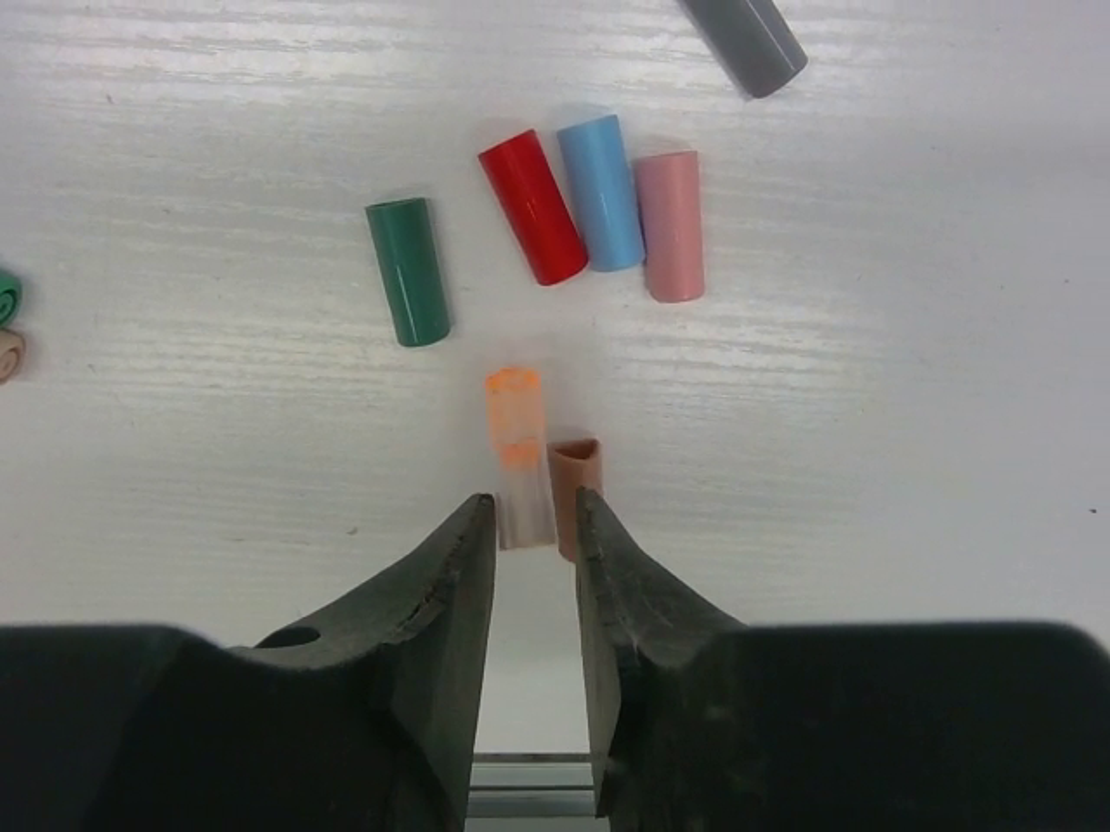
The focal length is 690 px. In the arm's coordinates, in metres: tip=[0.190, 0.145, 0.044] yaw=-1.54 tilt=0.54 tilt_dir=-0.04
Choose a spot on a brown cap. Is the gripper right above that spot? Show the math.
Brown cap: at (573, 460)
Where the gripper would land: (533, 473)
Gap right in the image ≈ 0.009 m
Gap up in the image ≈ 0.003 m
Image right, in the arm's axes = (cos(yaw), sin(yaw)) = (cos(-1.54), sin(-1.54)) = (0.031, -1.000)
Image up, in the arm's axes = (-sin(yaw), cos(yaw)) = (1.000, 0.031)
Move = gap right × image right + gap up × image up = 0.009 × (0.031, -1.000) + 0.003 × (1.000, 0.031) = (0.003, -0.009) m
Target = tip + move = (0.190, 0.145) + (0.003, -0.009) = (0.193, 0.136) m
Length of the move = √(0.003² + (-0.009)²) = 0.009 m
Lined up (within 0.02 m)? 0.009 < 0.02, so yes
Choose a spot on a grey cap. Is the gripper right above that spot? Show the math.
Grey cap: at (750, 35)
Where the gripper would land: (533, 473)
Gap right in the image ≈ 0.044 m
Gap up in the image ≈ 0.094 m
Image right, in the arm's axes = (cos(yaw), sin(yaw)) = (cos(-1.54), sin(-1.54)) = (0.031, -1.000)
Image up, in the arm's axes = (-sin(yaw), cos(yaw)) = (1.000, 0.031)
Move = gap right × image right + gap up × image up = 0.044 × (0.031, -1.000) + 0.094 × (1.000, 0.031) = (0.095, -0.041) m
Target = tip + move = (0.190, 0.145) + (0.095, -0.041) = (0.285, 0.104) m
Length of the move = √(0.095² + (-0.041)²) = 0.103 m
Lined up (within 0.02 m)? 0.103 ≥ 0.02, so no
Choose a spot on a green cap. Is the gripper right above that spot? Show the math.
Green cap: at (403, 233)
Where the gripper would land: (533, 473)
Gap right in the image ≈ -0.026 m
Gap up in the image ≈ 0.058 m
Image right, in the arm's axes = (cos(yaw), sin(yaw)) = (cos(-1.54), sin(-1.54)) = (0.031, -1.000)
Image up, in the arm's axes = (-sin(yaw), cos(yaw)) = (1.000, 0.031)
Move = gap right × image right + gap up × image up = -0.026 × (0.031, -1.000) + 0.058 × (1.000, 0.031) = (0.057, 0.028) m
Target = tip + move = (0.190, 0.145) + (0.057, 0.028) = (0.247, 0.173) m
Length of the move = √(0.057² + 0.028²) = 0.064 m
Lined up (within 0.02 m)? 0.064 ≥ 0.02, so no
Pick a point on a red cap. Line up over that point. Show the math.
Red cap: at (517, 169)
Where the gripper would land: (533, 473)
Gap right in the image ≈ -0.002 m
Gap up in the image ≈ 0.069 m
Image right, in the arm's axes = (cos(yaw), sin(yaw)) = (cos(-1.54), sin(-1.54)) = (0.031, -1.000)
Image up, in the arm's axes = (-sin(yaw), cos(yaw)) = (1.000, 0.031)
Move = gap right × image right + gap up × image up = -0.002 × (0.031, -1.000) + 0.069 × (1.000, 0.031) = (0.069, 0.004) m
Target = tip + move = (0.190, 0.145) + (0.069, 0.004) = (0.259, 0.149) m
Length of the move = √(0.069² + 0.004²) = 0.069 m
Already lined up (within 0.02 m)? 0.069 ≥ 0.02, so no
